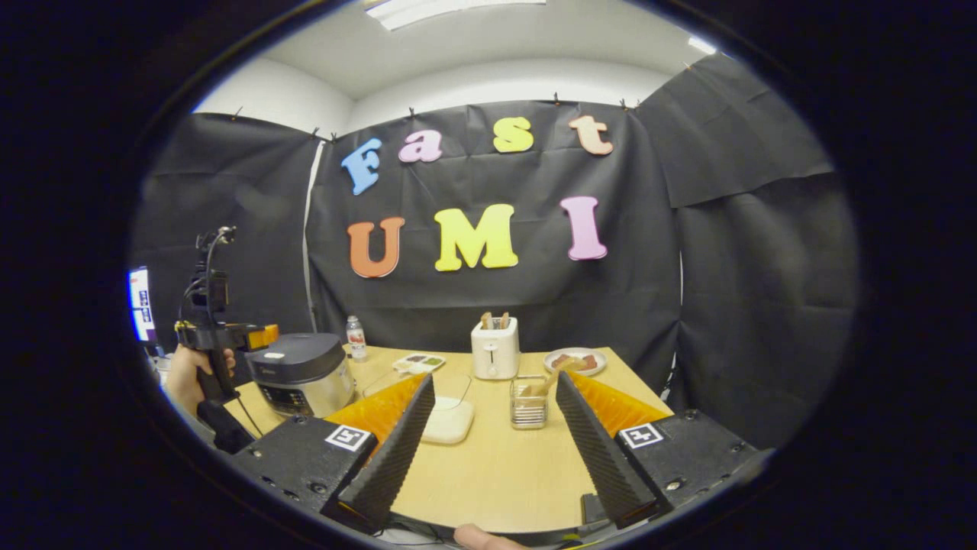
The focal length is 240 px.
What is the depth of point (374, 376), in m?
0.68
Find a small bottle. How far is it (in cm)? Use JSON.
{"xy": [354, 329], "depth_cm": 78.5}
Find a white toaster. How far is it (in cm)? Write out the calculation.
Position in the image: (493, 341)
Edges: (472, 350), (518, 347)
Apparent size = sqrt((518 - 472)^2 + (350 - 347)^2) = 46 px
True size: about 13.0 cm
Distance from the camera = focal length * true size / apparent size = 240 * 13.0 / 46 = 67.8 cm
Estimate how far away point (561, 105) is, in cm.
103.4
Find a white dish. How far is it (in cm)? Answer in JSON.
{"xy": [568, 350], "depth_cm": 80.6}
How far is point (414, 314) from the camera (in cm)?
103.8
